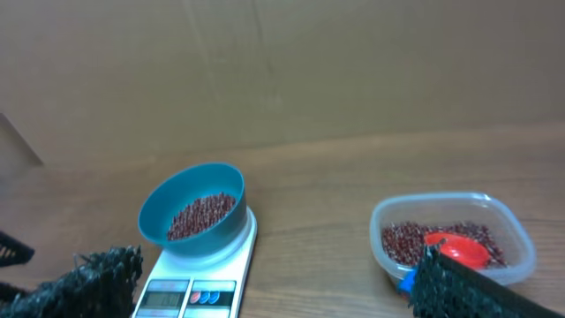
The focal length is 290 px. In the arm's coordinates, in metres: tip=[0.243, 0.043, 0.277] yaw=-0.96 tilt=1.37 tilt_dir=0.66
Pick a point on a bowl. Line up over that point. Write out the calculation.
Bowl: at (213, 177)
Where the gripper would land: below the image
Gap right in the image: about -0.170 m
Gap up in the image: about 0.325 m
Image right, in the arm's axes = (cos(yaw), sin(yaw)) = (cos(-0.96), sin(-0.96)) = (0.574, -0.819)
Image up, in the arm's axes = (-sin(yaw), cos(yaw)) = (0.819, 0.574)
Move = gap right * image right + gap up * image up = -0.170 * (0.574, -0.819) + 0.325 * (0.819, 0.574) = (0.169, 0.326) m
Target = tip + move = (0.243, 0.043) + (0.169, 0.326) = (0.412, 0.369) m
Length of the move = sqrt(0.169^2 + 0.326^2) = 0.367 m
Lined up before moving (within 0.02 m)? 0.367 >= 0.02, so no
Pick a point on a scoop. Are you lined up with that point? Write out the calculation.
Scoop: at (460, 247)
Where the gripper would land: below the image
Gap right in the image: about 0.162 m
Gap up in the image: about 0.151 m
Image right, in the arm's axes = (cos(yaw), sin(yaw)) = (cos(-0.96), sin(-0.96)) = (0.574, -0.819)
Image up, in the arm's axes = (-sin(yaw), cos(yaw)) = (0.819, 0.574)
Move = gap right * image right + gap up * image up = 0.162 * (0.574, -0.819) + 0.151 * (0.819, 0.574) = (0.217, -0.046) m
Target = tip + move = (0.243, 0.043) + (0.217, -0.046) = (0.460, -0.003) m
Length of the move = sqrt(0.217^2 + (-0.046)^2) = 0.222 m
Lined up (within 0.02 m)? 0.222 >= 0.02, so no
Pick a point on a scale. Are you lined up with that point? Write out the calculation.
Scale: at (192, 288)
Where the gripper would land: below the image
Gap right in the image: about -0.187 m
Gap up in the image: about 0.157 m
Image right, in the arm's axes = (cos(yaw), sin(yaw)) = (cos(-0.96), sin(-0.96)) = (0.574, -0.819)
Image up, in the arm's axes = (-sin(yaw), cos(yaw)) = (0.819, 0.574)
Move = gap right * image right + gap up * image up = -0.187 * (0.574, -0.819) + 0.157 * (0.819, 0.574) = (0.021, 0.243) m
Target = tip + move = (0.243, 0.043) + (0.021, 0.243) = (0.264, 0.286) m
Length of the move = sqrt(0.021^2 + 0.243^2) = 0.244 m
Lined up (within 0.02 m)? 0.244 >= 0.02, so no
